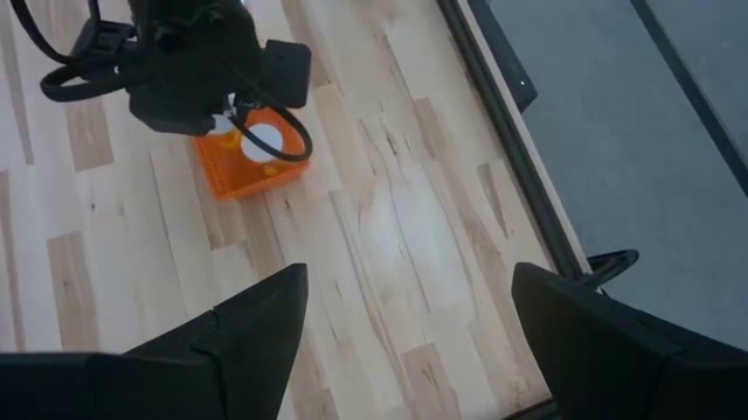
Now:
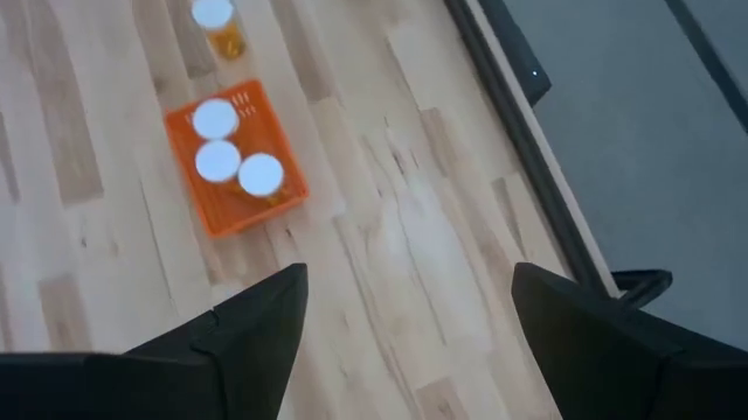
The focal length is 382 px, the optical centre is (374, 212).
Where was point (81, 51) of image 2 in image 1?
hidden
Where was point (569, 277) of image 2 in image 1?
[549, 259]
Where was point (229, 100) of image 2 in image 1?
hidden
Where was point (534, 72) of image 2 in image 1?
[522, 82]
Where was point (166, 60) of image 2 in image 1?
hidden
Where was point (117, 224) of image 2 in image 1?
[125, 190]
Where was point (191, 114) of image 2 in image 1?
hidden
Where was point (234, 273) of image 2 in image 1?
[234, 238]
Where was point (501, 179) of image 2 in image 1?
[486, 164]
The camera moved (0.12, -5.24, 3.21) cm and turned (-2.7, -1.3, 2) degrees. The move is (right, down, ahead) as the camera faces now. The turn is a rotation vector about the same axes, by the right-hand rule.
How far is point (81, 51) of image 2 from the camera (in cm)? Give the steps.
In image 1: hidden, so can't triangulate
Estimated depth ≈ 48.1 cm
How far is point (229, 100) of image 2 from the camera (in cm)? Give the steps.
In image 1: hidden, so can't triangulate
Estimated depth ≈ 43.0 cm
